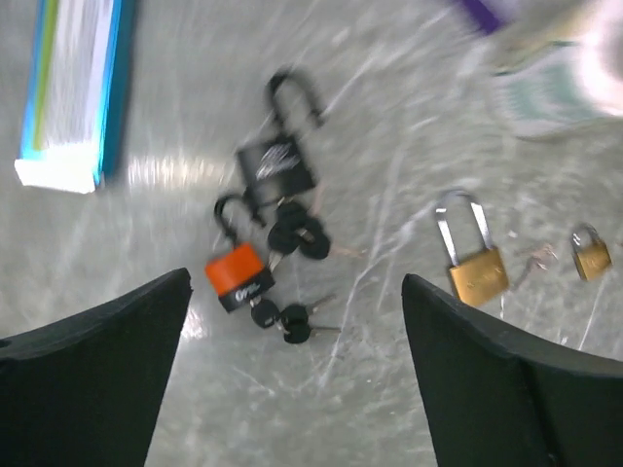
Camera distance of the spot at (90, 312)? Roughly is fine. Say it as you would aloud.
Answer:
ten centimetres
What is the true 3D distance from the spot at (90, 312) to the spot at (310, 125)? Roughly is fine. Say it as you would aloud.
Answer:
twenty-six centimetres
Distance of the spot at (620, 259) relative to the spot at (509, 320)? Roughly is fine. Say it as you would aloud.
Answer:
sixteen centimetres
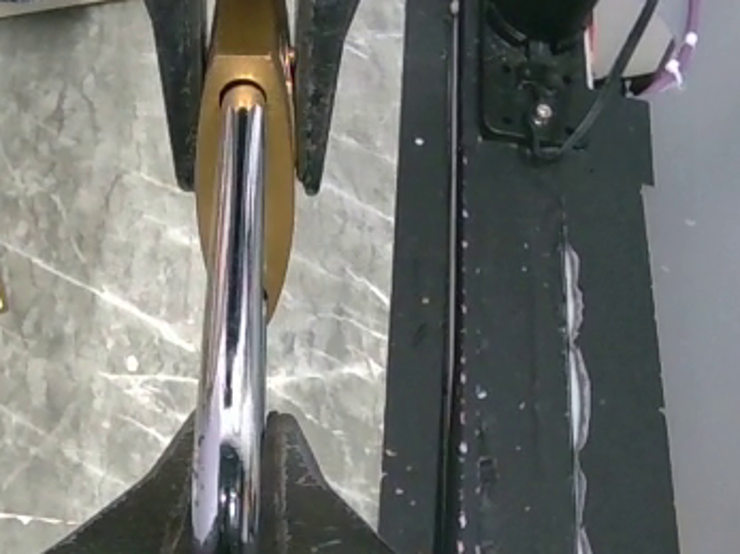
Camera distance of the spot at (419, 90)? Roughly is fine. Say it as you would aloud.
Answer:
fifty-four centimetres
What is the true 3D distance from the spot at (440, 254) to the spot at (363, 454)? Roughly is fine. Say it as you would aloud.
Answer:
thirteen centimetres
Distance of the spot at (696, 160) relative to the spot at (468, 182)? Roughly is fine. Say it as you would aloud.
Answer:
sixteen centimetres
